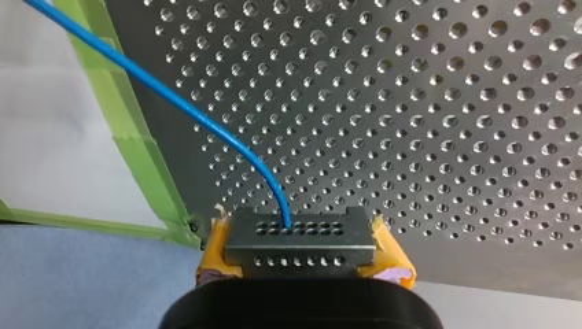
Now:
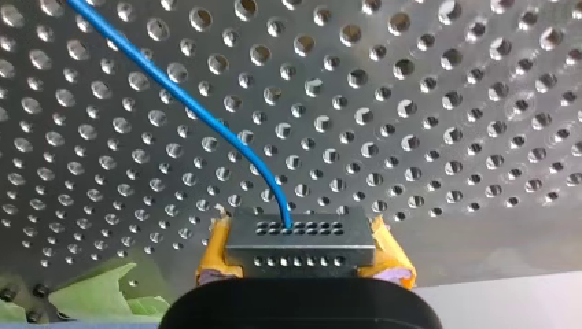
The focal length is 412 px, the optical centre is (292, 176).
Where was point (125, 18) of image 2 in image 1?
[365, 82]
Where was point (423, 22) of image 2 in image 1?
[574, 124]
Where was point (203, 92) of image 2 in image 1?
[397, 133]
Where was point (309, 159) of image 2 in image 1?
[456, 189]
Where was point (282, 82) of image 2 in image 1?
[457, 139]
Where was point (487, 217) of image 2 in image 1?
[577, 255]
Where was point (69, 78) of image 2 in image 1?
[309, 108]
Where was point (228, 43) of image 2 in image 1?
[429, 109]
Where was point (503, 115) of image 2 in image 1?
out of view
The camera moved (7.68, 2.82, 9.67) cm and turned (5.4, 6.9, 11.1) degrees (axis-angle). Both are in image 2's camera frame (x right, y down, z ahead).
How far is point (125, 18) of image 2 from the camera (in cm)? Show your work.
Same point in image 1: (365, 82)
Lens distortion: small
With the camera's turn undone = (365, 82) rotated by (-5.4, -6.9, -11.1) degrees = (299, 116)
Shift in x = 299 - 125 = 174 px
Pixels from centre = 299 - 292 = 7 px
Depth = (focal length * move right - pixels from centre * move ahead) / shift = (412 * 7.68 - 7 * 9.67) / 174 = (3164.16 - 67.69) / 174 = 3096.47 / 174 = 17.8 cm
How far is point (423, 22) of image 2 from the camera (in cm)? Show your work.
Same point in image 1: (574, 124)
Lens distortion: small
With the camera's turn undone = (574, 124) rotated by (-5.4, -6.9, -11.1) degrees = (494, 121)
Shift in y = 121 - 22 = 99 px
Pixels from centre = 121 - 176 = -55 px
Depth = (focal length * move down - pixels from centre * move ahead) / shift = (412 * 2.82 - (-55) * 9.67) / 99 = (1161.84 - (-531.85)) / 99 = 1693.69 / 99 = 17.1 cm
